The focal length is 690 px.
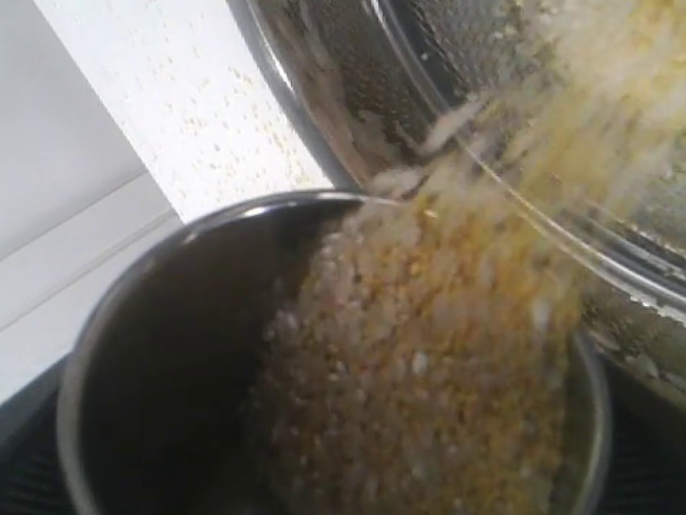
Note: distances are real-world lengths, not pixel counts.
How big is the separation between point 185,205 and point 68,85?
48.6cm

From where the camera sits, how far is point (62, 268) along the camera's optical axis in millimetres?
795

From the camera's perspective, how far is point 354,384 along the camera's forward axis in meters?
0.094

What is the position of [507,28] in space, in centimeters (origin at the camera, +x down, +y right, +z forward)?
(-5.2, 3.7, 15.5)

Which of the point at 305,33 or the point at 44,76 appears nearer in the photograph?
the point at 305,33

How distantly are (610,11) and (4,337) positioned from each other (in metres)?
0.761

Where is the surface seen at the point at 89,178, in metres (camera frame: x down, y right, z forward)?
(-0.094, -0.302, 0.818)

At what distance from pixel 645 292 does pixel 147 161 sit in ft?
1.050

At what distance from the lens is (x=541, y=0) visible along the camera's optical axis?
0.146 metres

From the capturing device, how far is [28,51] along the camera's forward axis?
787 millimetres

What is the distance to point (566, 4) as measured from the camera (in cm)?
14.3

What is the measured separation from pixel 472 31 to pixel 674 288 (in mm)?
75

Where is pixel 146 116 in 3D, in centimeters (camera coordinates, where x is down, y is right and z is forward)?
(-7.9, -11.0, 38.1)

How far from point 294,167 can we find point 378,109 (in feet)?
0.418

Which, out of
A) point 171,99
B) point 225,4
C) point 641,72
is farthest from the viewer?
point 171,99

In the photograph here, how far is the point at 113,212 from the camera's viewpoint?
0.832m

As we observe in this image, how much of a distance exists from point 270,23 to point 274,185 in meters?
0.170

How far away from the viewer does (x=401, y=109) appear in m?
0.180

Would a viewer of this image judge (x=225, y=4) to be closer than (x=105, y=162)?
Yes

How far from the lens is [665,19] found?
13.2 cm

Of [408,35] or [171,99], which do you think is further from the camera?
[171,99]

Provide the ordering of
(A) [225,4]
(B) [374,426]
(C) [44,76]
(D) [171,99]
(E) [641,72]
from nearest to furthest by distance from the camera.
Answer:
(B) [374,426]
(E) [641,72]
(A) [225,4]
(D) [171,99]
(C) [44,76]

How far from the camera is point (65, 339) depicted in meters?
0.794
